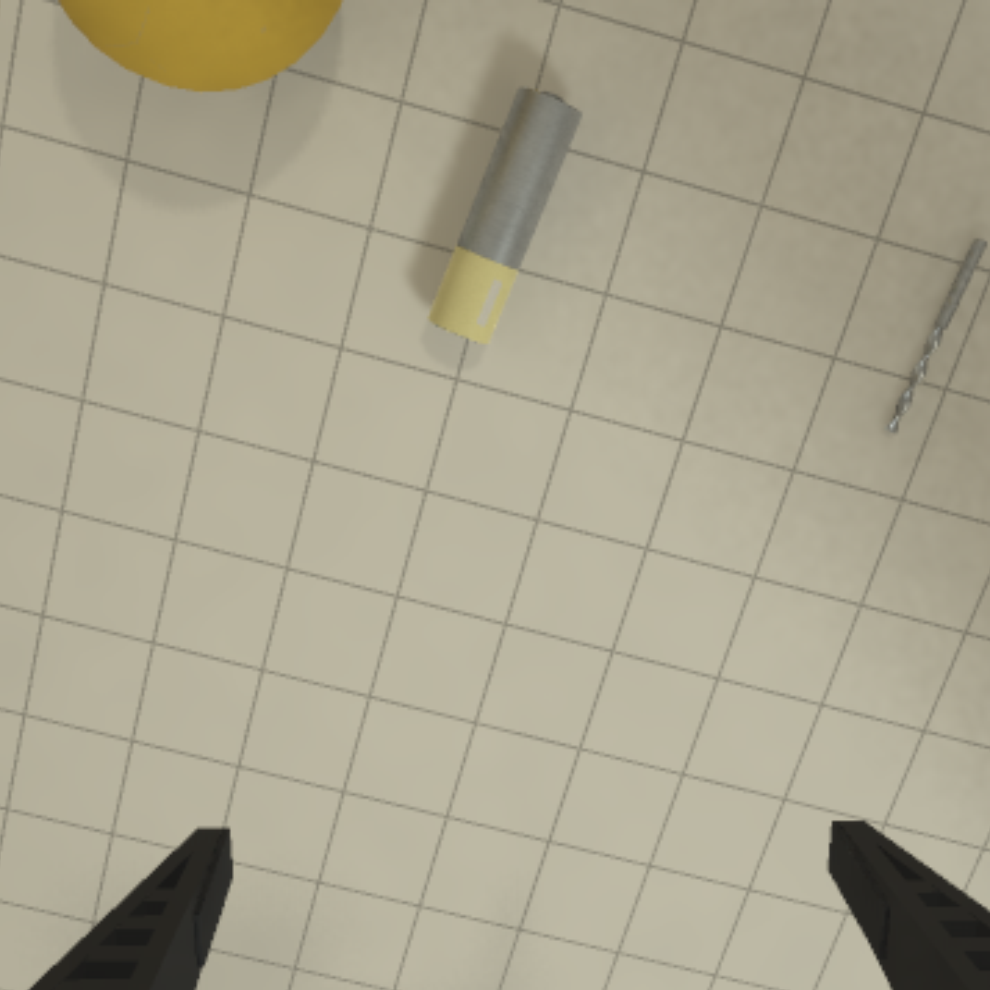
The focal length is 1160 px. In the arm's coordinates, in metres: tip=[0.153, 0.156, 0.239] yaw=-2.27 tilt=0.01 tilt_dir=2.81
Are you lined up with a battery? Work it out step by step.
Battery: at (506, 214)
Going straight down, the gripper lands at: (486, 505)
Offset right in the image: about 0.004 m
Offset up in the image: about 0.083 m
Image right, in the arm's axes = (cos(yaw), sin(yaw)) = (cos(-2.27), sin(-2.27)) = (-0.644, -0.765)
Image up, in the arm's axes = (-sin(yaw), cos(yaw)) = (0.765, -0.644)
Move = offset right * image right + offset up * image up = 0.004 * (-0.644, -0.765) + 0.083 * (0.765, -0.644) = (0.061, -0.057) m
Goal = tip + move = (0.153, 0.156) + (0.061, -0.057) = (0.214, 0.099) m
Length of the move = sqrt(0.061^2 + (-0.057)^2) = 0.083 m
Lined up (within 0.02 m)? 0.083 >= 0.02, so no
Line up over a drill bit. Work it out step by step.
Drill bit: at (938, 328)
Going straight down, the gripper lands at: (486, 505)
Offset right in the image: about 0.127 m
Offset up in the image: about 0.051 m
Image right, in the arm's axes = (cos(yaw), sin(yaw)) = (cos(-2.27), sin(-2.27)) = (-0.644, -0.765)
Image up, in the arm's axes = (-sin(yaw), cos(yaw)) = (0.765, -0.644)
Move = offset right * image right + offset up * image up = 0.127 * (-0.644, -0.765) + 0.051 * (0.765, -0.644) = (-0.043, -0.130) m
Goal = tip + move = (0.153, 0.156) + (-0.043, -0.130) = (0.110, 0.026) m
Length of the move = sqrt((-0.043)^2 + (-0.130)^2) = 0.137 m
Lined up before the move (within 0.02 m)? 0.137 >= 0.02, so no
